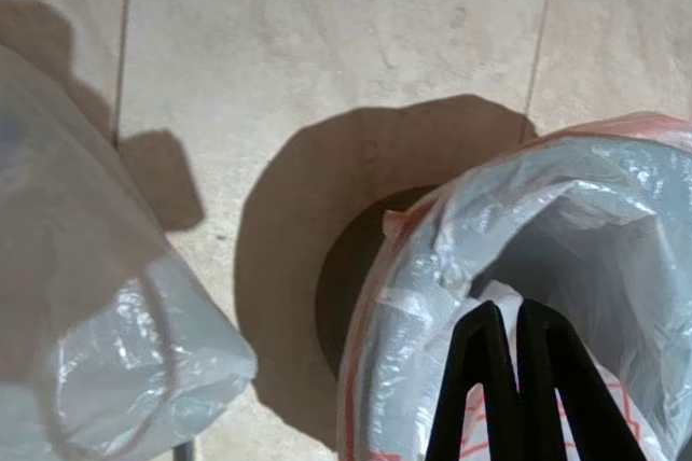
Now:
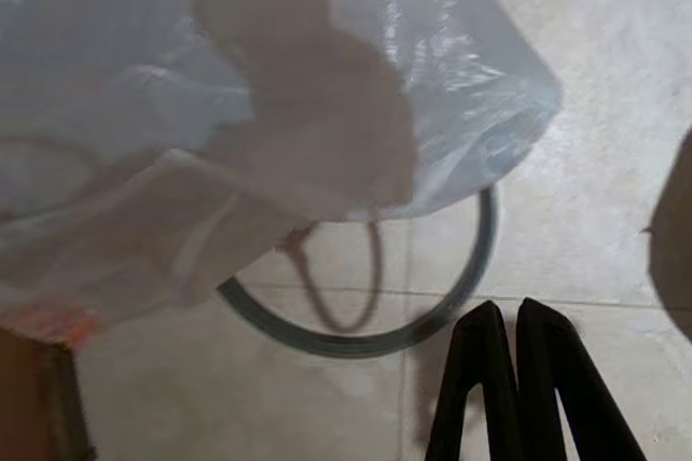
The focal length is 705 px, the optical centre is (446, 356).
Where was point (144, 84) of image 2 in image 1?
out of view
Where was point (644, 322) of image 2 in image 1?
out of view
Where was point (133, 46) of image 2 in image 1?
out of view
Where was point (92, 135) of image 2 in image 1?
out of view
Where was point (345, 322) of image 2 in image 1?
out of view
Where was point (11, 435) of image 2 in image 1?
out of view
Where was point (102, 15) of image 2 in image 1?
out of view
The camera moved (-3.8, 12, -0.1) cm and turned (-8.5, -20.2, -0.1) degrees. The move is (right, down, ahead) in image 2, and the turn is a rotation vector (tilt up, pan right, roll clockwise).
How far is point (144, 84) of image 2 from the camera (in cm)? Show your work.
Same point in image 1: out of view, so can't triangulate
Depth by eye ~ 41.1 cm
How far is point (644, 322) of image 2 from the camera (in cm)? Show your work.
Same point in image 1: out of view, so can't triangulate
Depth by eye ~ 65.9 cm
